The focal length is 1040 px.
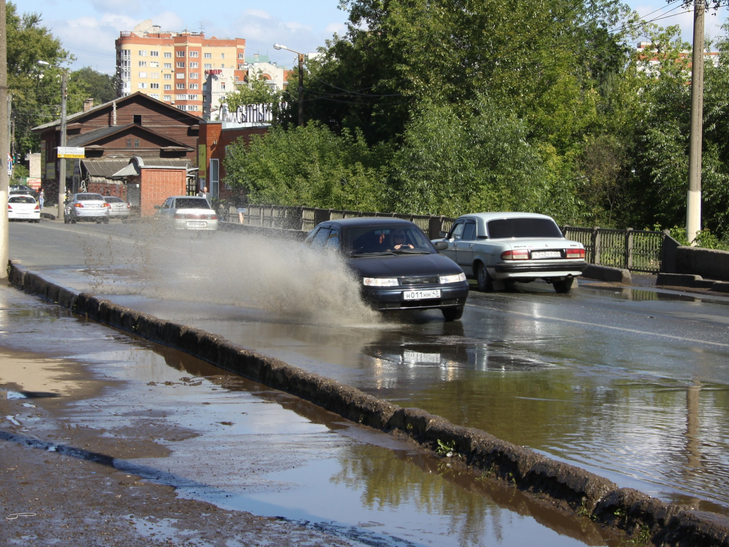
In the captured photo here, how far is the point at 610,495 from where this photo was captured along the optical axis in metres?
5.77

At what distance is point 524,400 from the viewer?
9.25 m

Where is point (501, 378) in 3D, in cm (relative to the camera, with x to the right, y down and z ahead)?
(136, 105, 1039)

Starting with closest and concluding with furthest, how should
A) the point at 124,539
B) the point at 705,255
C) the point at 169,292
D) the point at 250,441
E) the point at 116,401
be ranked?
the point at 124,539 → the point at 250,441 → the point at 116,401 → the point at 169,292 → the point at 705,255

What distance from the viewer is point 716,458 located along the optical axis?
7.23 meters

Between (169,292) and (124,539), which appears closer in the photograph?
(124,539)

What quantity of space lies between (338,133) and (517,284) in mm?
46821

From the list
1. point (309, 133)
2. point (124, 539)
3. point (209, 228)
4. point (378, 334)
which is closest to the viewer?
point (124, 539)

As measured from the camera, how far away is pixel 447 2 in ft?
135

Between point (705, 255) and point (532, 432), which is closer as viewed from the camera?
point (532, 432)

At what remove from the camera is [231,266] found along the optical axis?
20874mm

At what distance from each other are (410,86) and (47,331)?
41.2 m

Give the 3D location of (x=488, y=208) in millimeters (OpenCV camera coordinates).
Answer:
(3856, -2011, 32189)

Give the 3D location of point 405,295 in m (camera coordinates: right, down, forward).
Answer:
(0.57, 0.30, 14.52)

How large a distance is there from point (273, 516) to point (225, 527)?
12.4 inches

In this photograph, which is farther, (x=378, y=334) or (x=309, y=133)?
(x=309, y=133)

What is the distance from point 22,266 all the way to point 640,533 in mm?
22079

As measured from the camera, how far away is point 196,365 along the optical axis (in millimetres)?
11492

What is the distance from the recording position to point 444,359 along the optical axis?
38.5 ft

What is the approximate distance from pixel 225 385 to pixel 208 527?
15.1 feet

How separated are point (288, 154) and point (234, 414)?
146 feet

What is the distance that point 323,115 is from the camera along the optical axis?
69878mm

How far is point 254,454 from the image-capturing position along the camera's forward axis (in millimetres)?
7393
